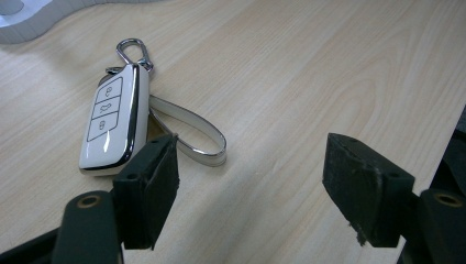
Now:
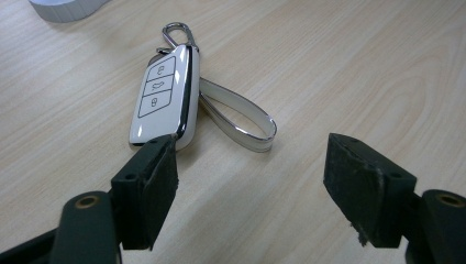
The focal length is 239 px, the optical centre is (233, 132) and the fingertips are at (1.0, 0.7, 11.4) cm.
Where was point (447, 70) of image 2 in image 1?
[396, 72]
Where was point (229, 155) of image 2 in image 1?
[183, 171]
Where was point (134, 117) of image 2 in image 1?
[83, 141]
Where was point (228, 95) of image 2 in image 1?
[179, 111]
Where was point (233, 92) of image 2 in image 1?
[184, 109]
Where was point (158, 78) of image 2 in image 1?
[106, 100]
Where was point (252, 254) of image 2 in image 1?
out of view
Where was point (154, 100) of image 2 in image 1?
[102, 123]
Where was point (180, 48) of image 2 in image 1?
[128, 68]
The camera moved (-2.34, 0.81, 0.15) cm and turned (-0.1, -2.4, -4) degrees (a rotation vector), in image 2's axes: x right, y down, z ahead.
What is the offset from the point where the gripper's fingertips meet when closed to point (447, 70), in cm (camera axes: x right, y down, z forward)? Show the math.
Match in image 1: (396, 72)
Lens distortion: small
With the camera's turn undone = (396, 72) rotated by (0.1, 2.4, 4) degrees = (415, 82)
Shift in x = 415 - 447 = -32 px
Pixels from centre = 415 - 233 = 182 px
Depth = (focal length * move right - pixels from centre * move ahead) / shift = (239 * (-2.34) - 182 * 0.15) / (-32) = (-559.26 - 27.3) / (-32) = -586.56 / (-32) = 18.3 cm
Right of the camera ≈ 16.6 cm
Down from the camera ≈ -4.7 cm
Offset = (right, down, depth) - fingertips = (16.6, -4.7, 18.3) - (1.0, 0.7, 11.4) = (15.6, -5.4, 6.9) cm
Is that point where the fingertips would close? no
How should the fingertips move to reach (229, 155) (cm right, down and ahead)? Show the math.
Match in image 1: (183, 171)
Lens distortion: small
With the camera's turn undone = (183, 171) rotated by (0.1, 2.4, 4) degrees = (191, 167)
Shift in x = 191 - 229 = -38 px
Pixels from centre = 191 - 233 = -42 px
Depth = (focal length * move right - pixels from centre * move ahead) / shift = (239 * (-2.34) - (-42) * 0.15) / (-38) = (-559.26 - (-6.3)) / (-38) = -552.96 / (-38) = 14.6 cm
Right of the camera = (x - centre x) * depth / focal length = (229 - 233) * 14.6 / 239 = -0.2 cm
Down from the camera = (y - centre y) * depth / focal length = (155 - 132) * 14.6 / 239 = 1.4 cm
Offset = (right, down, depth) - fingertips = (-0.2, 1.4, 14.6) - (1.0, 0.7, 11.4) = (-1.2, 0.7, 3.2) cm
Is that point where the fingertips would close? no
